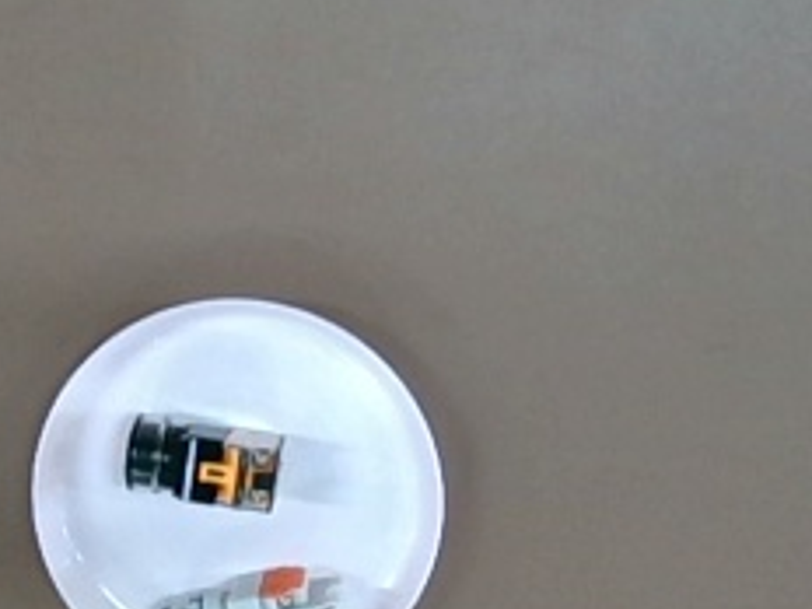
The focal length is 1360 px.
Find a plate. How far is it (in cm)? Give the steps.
Pixel: (355, 512)
Edge pixels: (33, 498), (442, 498)
Size in the image = 442 − 33 = 409 px
Actual size ≈ 18.4 cm
Distance = focal length × actual size ÷ size in the image = 1360 × 18.4 ÷ 409 = 61.2 cm
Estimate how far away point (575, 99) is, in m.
0.570
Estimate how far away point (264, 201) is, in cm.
59.1
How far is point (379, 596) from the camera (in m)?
0.619
